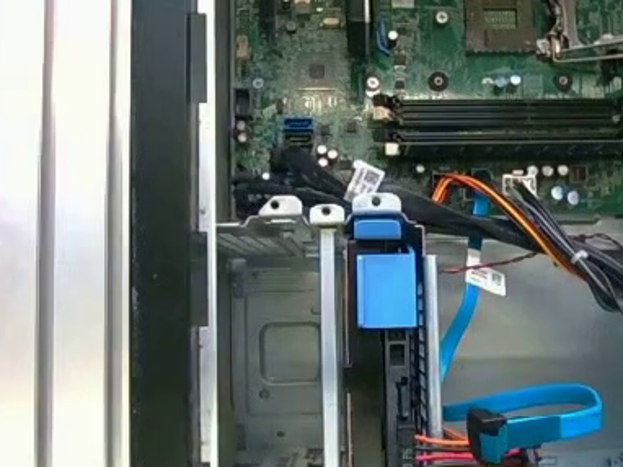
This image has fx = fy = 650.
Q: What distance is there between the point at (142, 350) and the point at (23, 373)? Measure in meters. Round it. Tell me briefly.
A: The estimated distance from the point at (23, 373) to the point at (142, 350) is 0.21 m.
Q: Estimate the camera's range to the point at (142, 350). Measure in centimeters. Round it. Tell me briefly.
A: The range from the camera to the point at (142, 350) is 22 cm.
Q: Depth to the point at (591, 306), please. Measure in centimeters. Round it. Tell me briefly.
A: In this image, the depth of the point at (591, 306) is roughly 38 cm.
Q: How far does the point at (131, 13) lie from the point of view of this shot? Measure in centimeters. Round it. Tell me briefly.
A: From the lens, the point at (131, 13) is about 23 cm away.
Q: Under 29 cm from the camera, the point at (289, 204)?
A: Yes.
